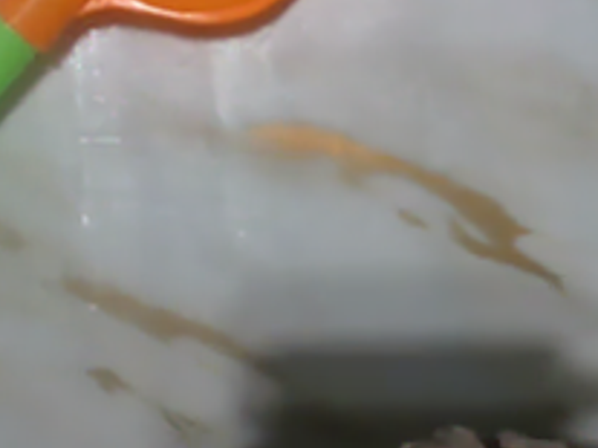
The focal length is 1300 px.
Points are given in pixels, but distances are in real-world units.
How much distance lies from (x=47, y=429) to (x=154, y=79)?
0.378ft

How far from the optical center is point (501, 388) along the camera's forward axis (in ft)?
1.372

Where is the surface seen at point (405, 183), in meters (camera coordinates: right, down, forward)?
(0.034, -0.013, 0.412)

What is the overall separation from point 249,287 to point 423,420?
0.227ft

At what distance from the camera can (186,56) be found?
1.332 feet

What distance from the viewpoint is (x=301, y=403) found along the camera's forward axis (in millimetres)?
416

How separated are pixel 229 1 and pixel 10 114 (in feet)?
0.258

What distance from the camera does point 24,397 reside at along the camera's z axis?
16.19 inches

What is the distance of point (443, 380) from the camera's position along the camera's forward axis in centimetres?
41.7

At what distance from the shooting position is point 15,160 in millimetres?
406

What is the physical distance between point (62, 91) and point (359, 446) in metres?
0.146

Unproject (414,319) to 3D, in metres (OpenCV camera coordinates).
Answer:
(0.036, 0.030, 0.415)

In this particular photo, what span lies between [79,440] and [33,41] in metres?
0.127

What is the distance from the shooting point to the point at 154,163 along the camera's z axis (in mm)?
408

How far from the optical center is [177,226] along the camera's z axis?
0.410 m

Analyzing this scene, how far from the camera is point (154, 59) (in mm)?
405

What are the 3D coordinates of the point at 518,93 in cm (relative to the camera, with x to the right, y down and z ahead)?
(6.9, -4.1, 41.2)

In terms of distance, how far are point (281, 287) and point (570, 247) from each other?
0.302ft
